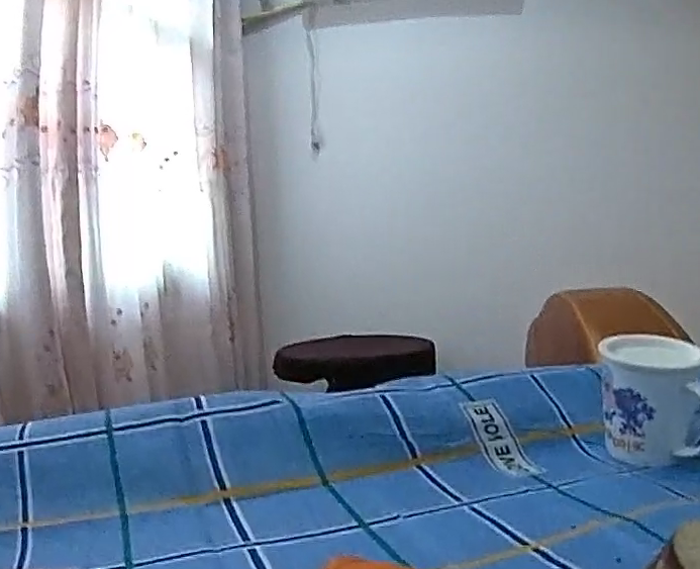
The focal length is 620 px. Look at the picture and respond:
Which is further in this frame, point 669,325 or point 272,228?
point 272,228

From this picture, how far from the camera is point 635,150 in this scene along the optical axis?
2.452 metres

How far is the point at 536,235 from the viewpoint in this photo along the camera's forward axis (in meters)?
2.554

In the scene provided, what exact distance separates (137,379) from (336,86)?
5.236 feet

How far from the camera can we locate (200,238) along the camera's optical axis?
7.555ft

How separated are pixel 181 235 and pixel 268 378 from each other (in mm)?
790

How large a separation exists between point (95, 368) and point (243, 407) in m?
1.268

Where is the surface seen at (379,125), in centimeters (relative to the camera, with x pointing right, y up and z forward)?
(12.2, 71.0, 268.3)

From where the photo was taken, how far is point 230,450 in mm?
463

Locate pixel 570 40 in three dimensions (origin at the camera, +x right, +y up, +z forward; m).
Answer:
(0.938, 1.135, 2.494)

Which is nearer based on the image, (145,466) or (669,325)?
(145,466)

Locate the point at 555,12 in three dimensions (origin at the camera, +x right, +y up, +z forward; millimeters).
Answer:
(879, 1276, 2502)

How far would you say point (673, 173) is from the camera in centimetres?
242.2

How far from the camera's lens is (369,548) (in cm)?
34.8

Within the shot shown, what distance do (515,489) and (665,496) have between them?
115 mm

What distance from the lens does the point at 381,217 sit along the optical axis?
2693 millimetres

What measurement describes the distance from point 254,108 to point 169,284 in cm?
104.8

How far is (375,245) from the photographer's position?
106.35 inches

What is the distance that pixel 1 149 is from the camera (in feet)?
4.341

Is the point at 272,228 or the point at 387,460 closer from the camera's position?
the point at 387,460

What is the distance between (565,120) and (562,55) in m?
0.313

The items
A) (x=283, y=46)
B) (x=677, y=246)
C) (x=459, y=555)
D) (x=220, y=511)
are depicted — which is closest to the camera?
(x=459, y=555)

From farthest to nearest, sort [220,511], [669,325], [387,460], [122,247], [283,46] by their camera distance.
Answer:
[283,46] > [122,247] > [669,325] > [387,460] > [220,511]
